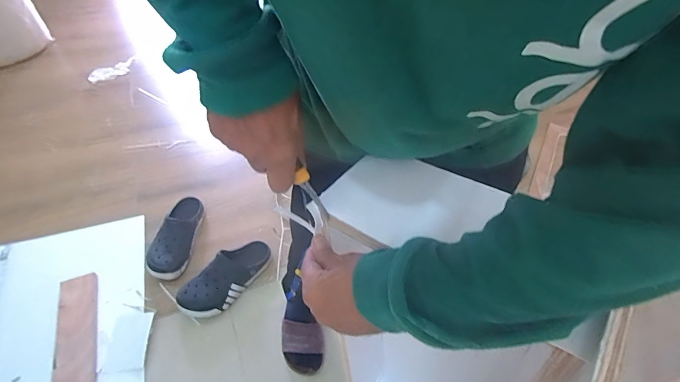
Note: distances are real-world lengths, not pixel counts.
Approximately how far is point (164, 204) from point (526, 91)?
1.17m

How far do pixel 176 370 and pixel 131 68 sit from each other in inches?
54.52

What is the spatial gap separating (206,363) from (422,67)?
0.90 m

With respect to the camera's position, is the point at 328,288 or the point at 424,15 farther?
the point at 328,288

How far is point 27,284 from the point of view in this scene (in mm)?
938

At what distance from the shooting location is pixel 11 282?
37.04 inches

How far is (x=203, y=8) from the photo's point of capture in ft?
0.83

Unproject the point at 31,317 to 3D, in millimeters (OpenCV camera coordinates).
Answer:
(-755, 310, 892)

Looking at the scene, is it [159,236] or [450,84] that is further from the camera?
[159,236]

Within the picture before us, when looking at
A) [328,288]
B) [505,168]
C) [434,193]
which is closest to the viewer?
[328,288]

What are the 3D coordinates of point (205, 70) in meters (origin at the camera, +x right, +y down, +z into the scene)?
(-0.098, -0.089, 0.264)

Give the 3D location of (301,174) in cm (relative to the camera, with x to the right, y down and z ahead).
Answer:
(-3.6, -1.6, 34.4)

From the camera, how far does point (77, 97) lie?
4.857ft

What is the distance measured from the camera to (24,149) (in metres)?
1.27

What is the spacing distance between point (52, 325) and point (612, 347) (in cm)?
113.2

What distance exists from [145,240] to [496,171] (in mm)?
1002

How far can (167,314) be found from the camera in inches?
36.59

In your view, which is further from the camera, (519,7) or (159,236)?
(159,236)

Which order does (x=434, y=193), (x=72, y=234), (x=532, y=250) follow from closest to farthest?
(x=532, y=250) < (x=434, y=193) < (x=72, y=234)

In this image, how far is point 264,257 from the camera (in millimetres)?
1010

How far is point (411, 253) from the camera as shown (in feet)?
0.92

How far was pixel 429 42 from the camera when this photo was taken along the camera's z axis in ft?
0.63

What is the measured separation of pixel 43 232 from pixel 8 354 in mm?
363
